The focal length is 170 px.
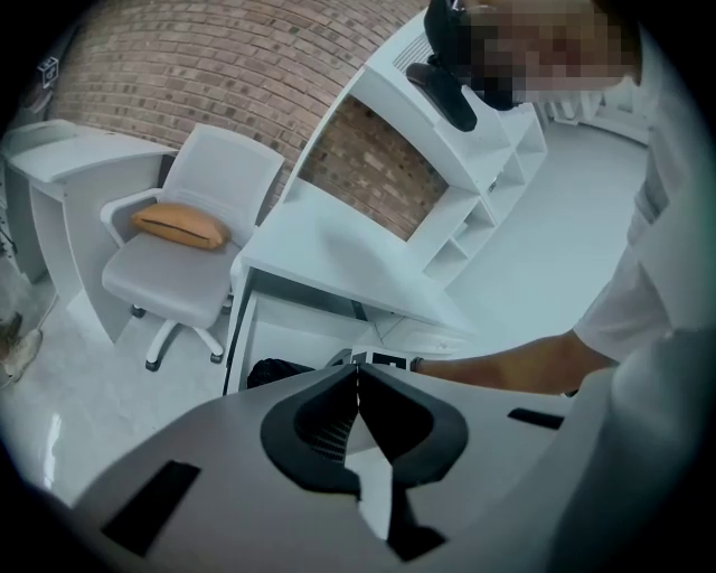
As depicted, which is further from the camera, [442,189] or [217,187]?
[442,189]

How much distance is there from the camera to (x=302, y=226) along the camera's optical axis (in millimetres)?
436

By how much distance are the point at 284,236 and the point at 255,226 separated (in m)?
0.418

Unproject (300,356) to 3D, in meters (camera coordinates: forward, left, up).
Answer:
(0.376, 0.133, -0.172)

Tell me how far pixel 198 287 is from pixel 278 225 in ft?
1.226

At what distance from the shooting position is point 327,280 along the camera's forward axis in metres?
0.308

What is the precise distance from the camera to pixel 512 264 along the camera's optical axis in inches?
32.76

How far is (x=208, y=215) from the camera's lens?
52.7 centimetres

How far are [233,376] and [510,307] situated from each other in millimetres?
1259

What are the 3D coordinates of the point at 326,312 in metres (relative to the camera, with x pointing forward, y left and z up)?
(0.423, 0.077, -0.072)

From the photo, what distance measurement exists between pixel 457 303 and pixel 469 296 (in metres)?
0.101

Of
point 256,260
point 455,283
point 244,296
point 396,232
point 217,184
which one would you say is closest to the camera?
point 256,260

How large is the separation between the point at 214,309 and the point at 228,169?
558mm

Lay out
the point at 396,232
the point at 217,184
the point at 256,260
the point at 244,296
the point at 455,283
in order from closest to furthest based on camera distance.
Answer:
the point at 256,260, the point at 244,296, the point at 217,184, the point at 396,232, the point at 455,283

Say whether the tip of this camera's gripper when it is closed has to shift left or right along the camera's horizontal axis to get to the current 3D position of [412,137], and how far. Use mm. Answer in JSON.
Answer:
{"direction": "right", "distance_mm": 232}

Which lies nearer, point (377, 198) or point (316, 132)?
point (316, 132)

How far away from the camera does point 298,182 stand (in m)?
0.640

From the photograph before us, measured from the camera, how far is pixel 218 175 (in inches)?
19.95

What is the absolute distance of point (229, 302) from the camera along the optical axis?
0.766 m

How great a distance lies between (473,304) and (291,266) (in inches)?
45.15

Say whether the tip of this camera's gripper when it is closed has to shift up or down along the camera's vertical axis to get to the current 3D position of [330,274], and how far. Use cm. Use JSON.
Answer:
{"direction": "up", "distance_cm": 7.3}

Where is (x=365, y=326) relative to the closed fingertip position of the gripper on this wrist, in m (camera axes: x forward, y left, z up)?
(0.369, -0.018, -0.067)

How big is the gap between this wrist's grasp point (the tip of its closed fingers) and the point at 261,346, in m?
0.321

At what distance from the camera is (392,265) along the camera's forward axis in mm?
624

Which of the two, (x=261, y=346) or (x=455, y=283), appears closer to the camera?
(x=261, y=346)

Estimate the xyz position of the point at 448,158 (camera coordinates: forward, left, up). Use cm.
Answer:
(55.1, -37.6, 51.9)

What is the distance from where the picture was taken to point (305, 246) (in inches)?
14.22
